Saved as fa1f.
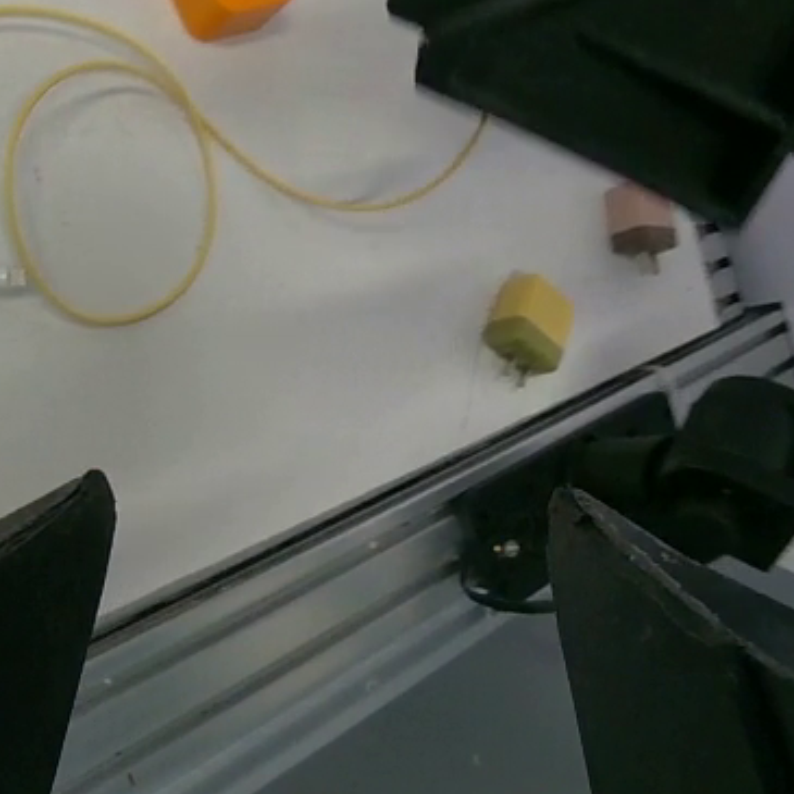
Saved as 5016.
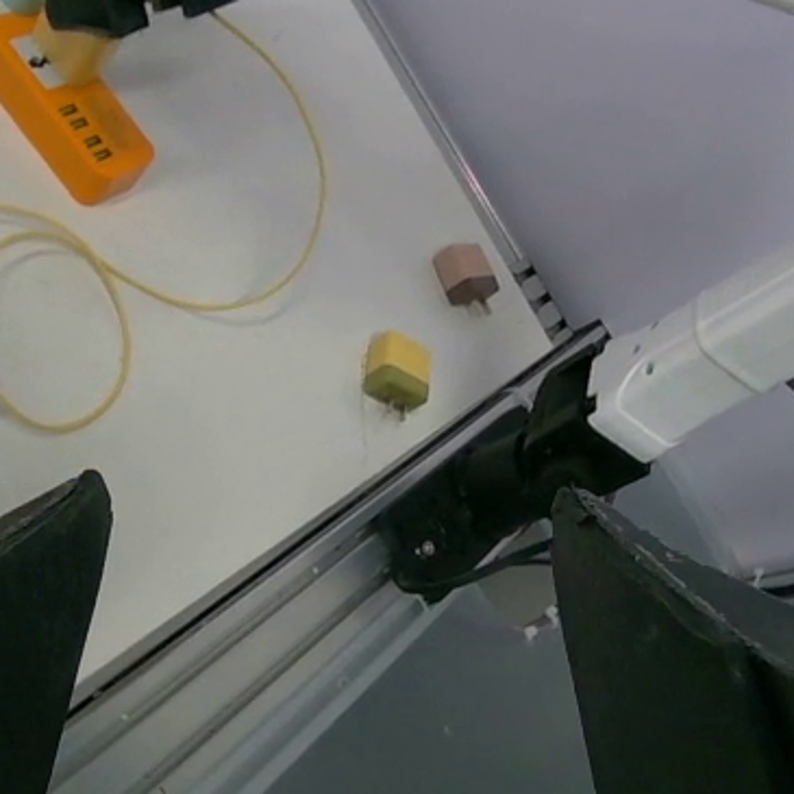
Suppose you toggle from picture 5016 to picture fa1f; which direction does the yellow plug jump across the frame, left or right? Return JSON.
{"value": "right"}
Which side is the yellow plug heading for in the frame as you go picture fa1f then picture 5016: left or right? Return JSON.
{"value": "left"}
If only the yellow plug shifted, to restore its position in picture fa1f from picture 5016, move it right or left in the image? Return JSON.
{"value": "right"}
